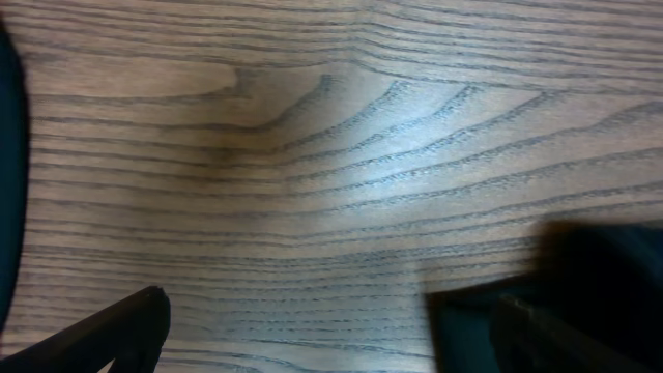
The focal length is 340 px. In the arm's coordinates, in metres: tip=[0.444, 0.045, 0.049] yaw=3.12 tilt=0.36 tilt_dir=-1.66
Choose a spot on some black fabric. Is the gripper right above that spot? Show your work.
Black fabric: at (19, 138)
Going straight down, the gripper lands at: (327, 251)
Error right in the picture: about -0.127 m
Error up in the picture: about 0.048 m
Picture right, in the arm's axes = (cos(yaw), sin(yaw)) = (cos(3.12), sin(3.12)) = (-1.000, 0.022)
Picture up, in the arm's axes = (-sin(yaw), cos(yaw)) = (-0.022, -1.000)
Move = error right * picture right + error up * picture up = -0.127 * (-1.000, 0.022) + 0.048 * (-0.022, -1.000) = (0.126, -0.051) m
New position = tip + move = (0.444, 0.045) + (0.126, -0.051) = (0.570, -0.006) m
Length of the move = sqrt(0.126^2 + (-0.051)^2) = 0.136 m
Lined up (within 0.02 m)? 0.136 >= 0.02, so no
